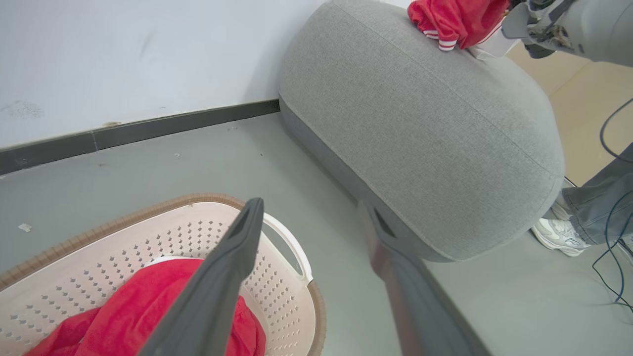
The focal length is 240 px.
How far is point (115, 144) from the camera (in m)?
0.448
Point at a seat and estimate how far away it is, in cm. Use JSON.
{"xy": [420, 123], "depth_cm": 38.7}
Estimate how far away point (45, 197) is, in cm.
35.3
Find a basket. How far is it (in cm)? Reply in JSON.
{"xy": [99, 230], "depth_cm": 21.9}
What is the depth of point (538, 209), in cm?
35.0
